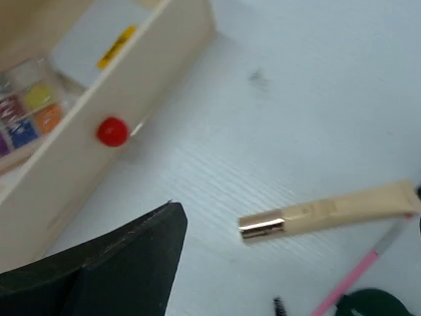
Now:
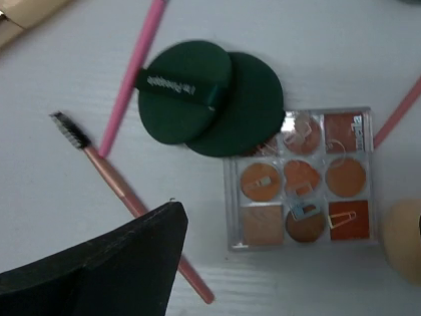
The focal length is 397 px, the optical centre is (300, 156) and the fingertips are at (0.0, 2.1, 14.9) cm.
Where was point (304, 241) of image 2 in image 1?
out of view
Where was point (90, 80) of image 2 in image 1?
[306, 283]
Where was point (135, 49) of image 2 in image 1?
[345, 278]
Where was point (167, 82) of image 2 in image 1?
out of view
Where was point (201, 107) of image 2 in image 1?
out of view
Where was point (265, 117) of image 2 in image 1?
out of view
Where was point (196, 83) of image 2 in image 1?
out of view
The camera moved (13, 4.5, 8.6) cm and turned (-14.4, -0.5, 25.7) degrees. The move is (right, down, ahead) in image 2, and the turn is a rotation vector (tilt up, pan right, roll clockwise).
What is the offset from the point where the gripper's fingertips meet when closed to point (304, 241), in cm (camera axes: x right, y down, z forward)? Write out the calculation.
Same point in image 1: out of view, so can't triangulate
Estimated depth ≈ 19.2 cm
Right of the camera = (x − centre x) × depth ÷ focal length = (304 − 300) × 19.2 ÷ 397 = 0.2 cm
Down from the camera = (y − centre y) × depth ÷ focal length = (241 − 156) × 19.2 ÷ 397 = 4.1 cm
From the fingertips = (right, down, depth) − fingertips = (0.2, 4.1, 19.2) − (0.0, 2.1, 14.9) = (0.2, 2.0, 4.3) cm
Would closing now pinch that exact spot? no
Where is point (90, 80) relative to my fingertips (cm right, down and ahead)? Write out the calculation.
Same point in image 1: (306, 283)
Lens distortion: small
With the camera's turn undone = (306, 283) rotated by (14.4, 0.5, -25.7) degrees = (340, 167)
Parallax in x = 340 − 90 = 250 px
Pixels from centre = 340 − 300 = 40 px
Depth = (focal length × move right − pixels from centre × move ahead) ÷ parallax = (397 × 13 − 40 × 8.6) ÷ 250 = (5161 − 344) ÷ 250 = 4817 ÷ 250 = 19.3 cm
Right of the camera = (x − centre x) × depth ÷ focal length = (90 − 300) × 19.3 ÷ 397 = -10.2 cm
Down from the camera = (y − centre y) × depth ÷ focal length = (80 − 156) × 19.3 ÷ 397 = -3.7 cm
From the fingertips = (right, down, depth) − fingertips = (-10.2, -3.7, 19.3) − (0.0, 2.1, 14.9) = (-10.2, -5.8, 4.4) cm
Would closing now pinch that exact spot? no
